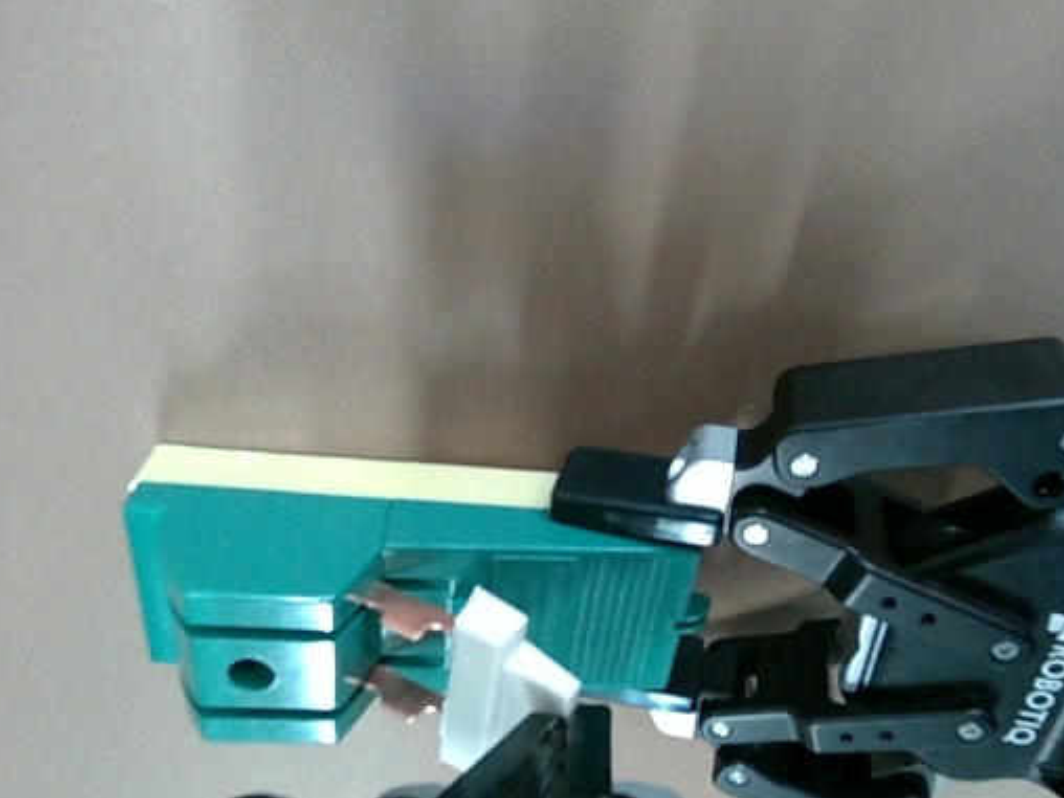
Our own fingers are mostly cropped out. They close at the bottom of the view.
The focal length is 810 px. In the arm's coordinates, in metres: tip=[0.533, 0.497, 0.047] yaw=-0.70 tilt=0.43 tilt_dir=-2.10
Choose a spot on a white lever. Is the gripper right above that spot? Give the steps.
White lever: at (497, 675)
Going straight down, the gripper lands at: (551, 672)
Gap right in the image ≈ -0.010 m
Gap up in the image ≈ 0.024 m
Image right, in the arm's axes = (cos(yaw), sin(yaw)) = (cos(-0.70), sin(-0.70)) = (0.765, -0.644)
Image up, in the arm's axes = (-sin(yaw), cos(yaw)) = (0.644, 0.765)
Move = gap right · image right + gap up · image up = -0.010 · (0.765, -0.644) + 0.024 · (0.644, 0.765) = (0.008, 0.025) m
New position = tip + move = (0.533, 0.497) + (0.008, 0.025) = (0.541, 0.522) m
Distance to move = √(0.008² + 0.025²) = 0.026 m
Lined up (within 0.02 m)? 0.026 ≥ 0.02, so no
